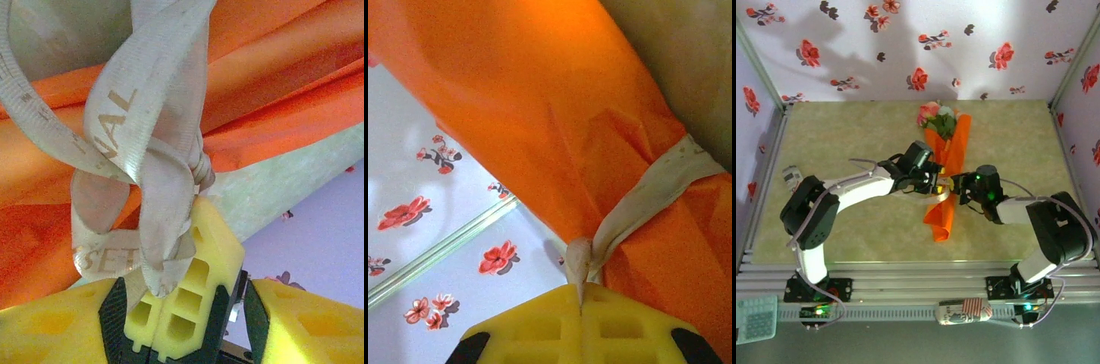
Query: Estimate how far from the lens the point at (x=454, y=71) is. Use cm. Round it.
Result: 9 cm
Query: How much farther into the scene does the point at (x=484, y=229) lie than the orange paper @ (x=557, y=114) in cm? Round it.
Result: 82 cm
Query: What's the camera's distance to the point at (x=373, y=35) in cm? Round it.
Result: 11 cm
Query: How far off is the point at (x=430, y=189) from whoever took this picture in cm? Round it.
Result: 69 cm
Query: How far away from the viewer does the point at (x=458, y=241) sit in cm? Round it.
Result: 87 cm
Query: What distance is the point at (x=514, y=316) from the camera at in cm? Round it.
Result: 7 cm
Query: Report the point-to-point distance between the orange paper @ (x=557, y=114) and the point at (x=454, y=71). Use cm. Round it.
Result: 4 cm
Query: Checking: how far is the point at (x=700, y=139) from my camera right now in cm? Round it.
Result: 10 cm
